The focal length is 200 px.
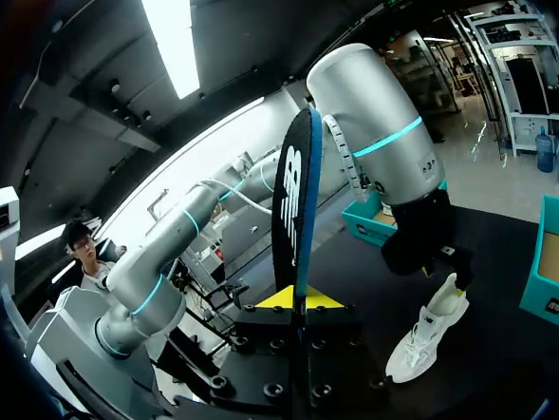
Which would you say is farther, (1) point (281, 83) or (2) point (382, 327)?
(1) point (281, 83)

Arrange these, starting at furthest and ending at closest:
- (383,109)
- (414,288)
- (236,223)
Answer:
(236,223) → (414,288) → (383,109)

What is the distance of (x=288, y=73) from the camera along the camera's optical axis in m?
4.373

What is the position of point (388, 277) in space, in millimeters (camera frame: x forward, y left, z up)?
(569, -361, -229)

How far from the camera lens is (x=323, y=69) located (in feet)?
0.555

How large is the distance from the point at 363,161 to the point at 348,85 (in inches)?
3.37

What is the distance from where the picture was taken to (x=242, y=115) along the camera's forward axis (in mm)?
4450

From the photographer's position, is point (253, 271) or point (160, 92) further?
point (160, 92)

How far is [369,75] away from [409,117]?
5.9cm

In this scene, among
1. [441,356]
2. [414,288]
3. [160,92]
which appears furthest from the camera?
[160,92]

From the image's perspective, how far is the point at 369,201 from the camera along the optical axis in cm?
87.4

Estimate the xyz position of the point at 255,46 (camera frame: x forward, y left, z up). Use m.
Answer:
(3.059, 0.596, 3.348)

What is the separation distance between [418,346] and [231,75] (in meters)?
5.233

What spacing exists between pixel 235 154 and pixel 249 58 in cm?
231.6

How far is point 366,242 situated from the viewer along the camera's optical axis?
2.588 feet

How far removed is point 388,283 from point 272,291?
0.550 m

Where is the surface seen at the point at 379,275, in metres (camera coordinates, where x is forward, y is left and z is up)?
(0.608, -0.344, -0.229)

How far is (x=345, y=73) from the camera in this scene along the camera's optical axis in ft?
0.516

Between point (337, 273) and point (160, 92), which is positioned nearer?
point (337, 273)

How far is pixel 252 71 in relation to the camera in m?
4.198

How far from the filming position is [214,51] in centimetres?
257.5

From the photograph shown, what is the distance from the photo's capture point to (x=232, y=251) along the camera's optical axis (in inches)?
67.55

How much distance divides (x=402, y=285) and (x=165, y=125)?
207.41 inches
